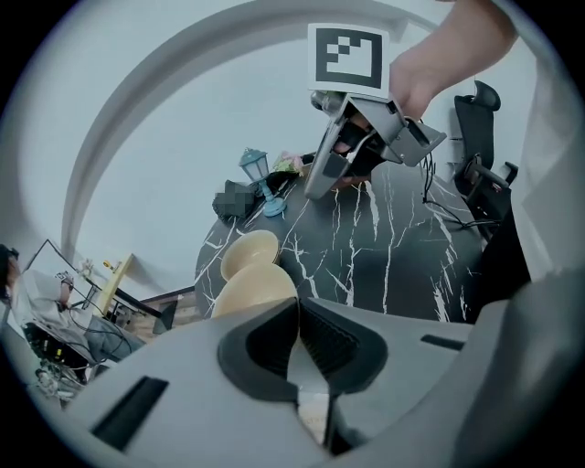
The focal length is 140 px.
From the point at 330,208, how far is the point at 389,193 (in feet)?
0.537

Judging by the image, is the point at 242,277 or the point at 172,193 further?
the point at 172,193

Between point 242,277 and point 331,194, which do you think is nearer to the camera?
point 242,277

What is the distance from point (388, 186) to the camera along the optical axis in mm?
327

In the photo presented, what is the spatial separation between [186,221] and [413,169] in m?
1.178

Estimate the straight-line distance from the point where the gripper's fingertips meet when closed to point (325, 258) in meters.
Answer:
0.141

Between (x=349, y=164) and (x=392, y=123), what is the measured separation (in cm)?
5.8

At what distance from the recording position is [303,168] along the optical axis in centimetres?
35.1

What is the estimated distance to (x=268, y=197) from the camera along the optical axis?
1.267ft

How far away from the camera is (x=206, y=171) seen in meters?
0.608

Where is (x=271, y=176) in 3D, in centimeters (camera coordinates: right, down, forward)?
(-9.1, -21.2, 50.1)

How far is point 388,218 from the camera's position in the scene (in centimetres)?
25.7

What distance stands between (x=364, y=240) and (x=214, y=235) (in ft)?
1.473

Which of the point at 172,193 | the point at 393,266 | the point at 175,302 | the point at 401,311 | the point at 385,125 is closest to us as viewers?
the point at 385,125

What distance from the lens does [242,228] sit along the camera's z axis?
401 mm

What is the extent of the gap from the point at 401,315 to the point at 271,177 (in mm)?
537

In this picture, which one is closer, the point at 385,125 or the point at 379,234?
the point at 385,125

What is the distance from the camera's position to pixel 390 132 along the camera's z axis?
87mm

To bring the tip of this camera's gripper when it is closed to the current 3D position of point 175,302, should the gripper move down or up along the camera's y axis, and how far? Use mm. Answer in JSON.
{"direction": "down", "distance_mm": 746}

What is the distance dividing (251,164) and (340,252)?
27.5 centimetres

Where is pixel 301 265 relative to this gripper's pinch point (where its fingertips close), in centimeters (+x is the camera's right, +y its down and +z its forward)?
(0.4, 0.8, 13.9)

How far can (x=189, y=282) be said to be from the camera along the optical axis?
1150 mm

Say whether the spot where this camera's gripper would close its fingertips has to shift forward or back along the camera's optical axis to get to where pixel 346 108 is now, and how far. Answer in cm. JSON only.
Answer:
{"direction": "back", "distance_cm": 2.0}

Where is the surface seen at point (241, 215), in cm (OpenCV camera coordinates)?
(-17.4, -5.6, 43.3)

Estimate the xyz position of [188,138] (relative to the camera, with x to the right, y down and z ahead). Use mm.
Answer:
(-505, -448, 485)

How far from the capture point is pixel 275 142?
0.594m

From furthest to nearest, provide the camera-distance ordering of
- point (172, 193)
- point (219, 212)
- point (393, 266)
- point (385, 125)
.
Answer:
point (172, 193)
point (219, 212)
point (393, 266)
point (385, 125)
